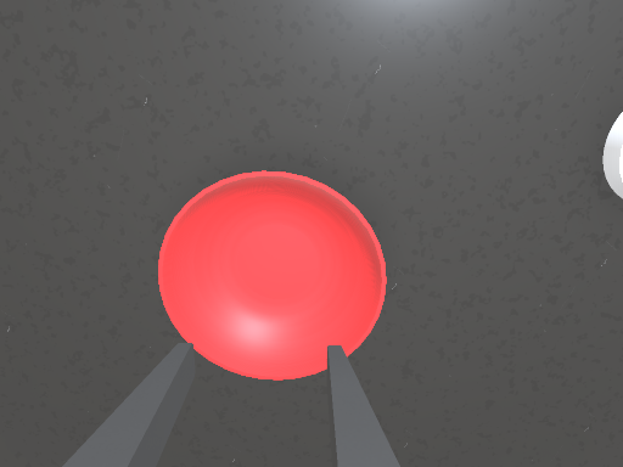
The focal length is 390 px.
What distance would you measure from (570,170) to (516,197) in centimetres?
4.2

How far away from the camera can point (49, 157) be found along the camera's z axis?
298 millimetres

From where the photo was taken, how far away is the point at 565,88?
277 millimetres

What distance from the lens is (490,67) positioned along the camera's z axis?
0.274 m

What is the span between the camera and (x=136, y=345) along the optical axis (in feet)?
1.140

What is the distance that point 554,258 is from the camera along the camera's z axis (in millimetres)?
316

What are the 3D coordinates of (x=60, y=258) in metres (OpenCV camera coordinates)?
(-0.205, 0.020, 0.323)

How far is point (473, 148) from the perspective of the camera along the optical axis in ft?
0.955

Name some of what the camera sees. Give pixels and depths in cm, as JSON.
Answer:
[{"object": "bowl", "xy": [271, 274], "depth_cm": 32.0}]

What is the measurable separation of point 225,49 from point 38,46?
0.130m

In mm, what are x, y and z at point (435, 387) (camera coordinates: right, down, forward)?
(111, 139, 356)

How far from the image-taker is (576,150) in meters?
0.290

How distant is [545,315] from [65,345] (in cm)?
41.6

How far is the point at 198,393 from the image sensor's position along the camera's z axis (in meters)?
0.362

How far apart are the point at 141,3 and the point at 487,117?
0.251m

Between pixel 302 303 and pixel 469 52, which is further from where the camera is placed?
pixel 302 303

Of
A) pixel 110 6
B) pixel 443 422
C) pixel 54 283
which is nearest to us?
pixel 110 6

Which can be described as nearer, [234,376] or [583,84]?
[583,84]
